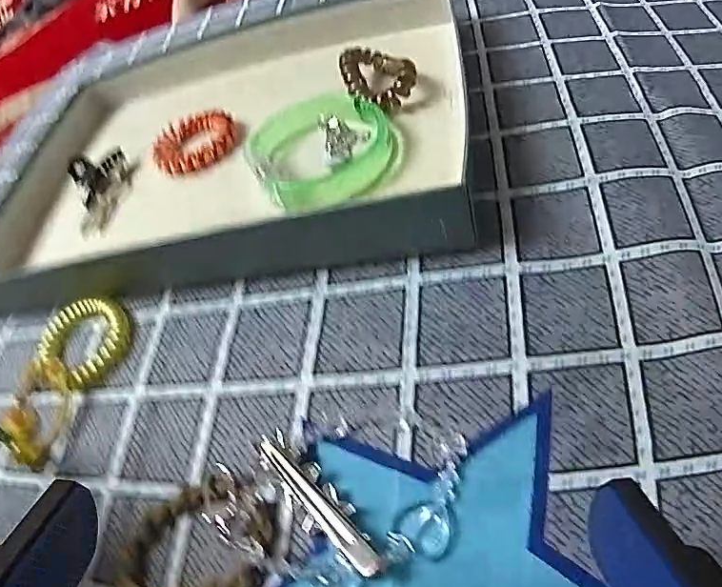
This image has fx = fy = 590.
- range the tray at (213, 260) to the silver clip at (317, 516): 12.3cm
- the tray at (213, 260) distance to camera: 24.8cm
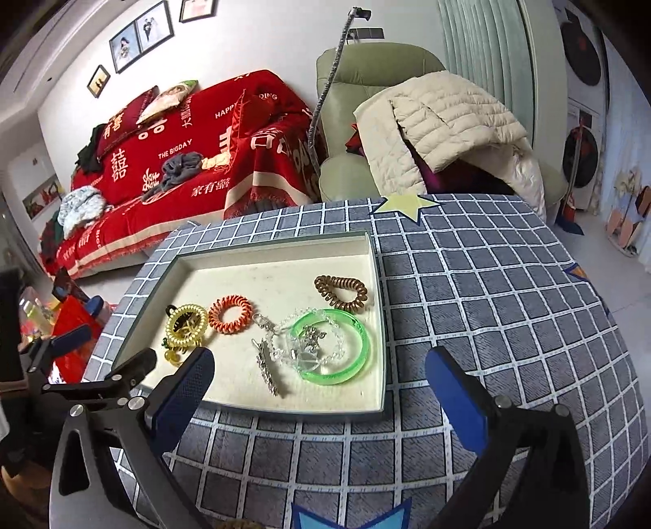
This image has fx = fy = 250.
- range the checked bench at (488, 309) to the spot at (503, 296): 3.1cm
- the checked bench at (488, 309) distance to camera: 21.8cm
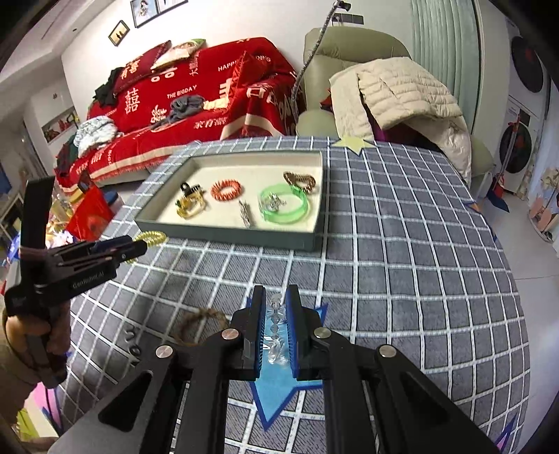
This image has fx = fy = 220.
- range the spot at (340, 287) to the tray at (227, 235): 15.1cm
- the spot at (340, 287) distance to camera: 22.4cm
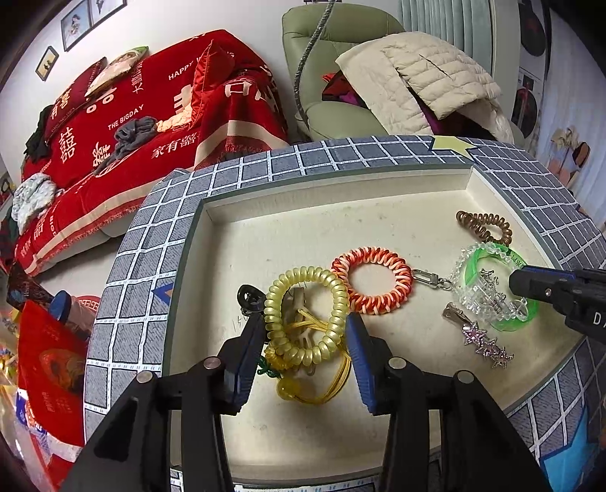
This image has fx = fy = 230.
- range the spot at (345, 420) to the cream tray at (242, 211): 18.3cm
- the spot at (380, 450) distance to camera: 9.0cm
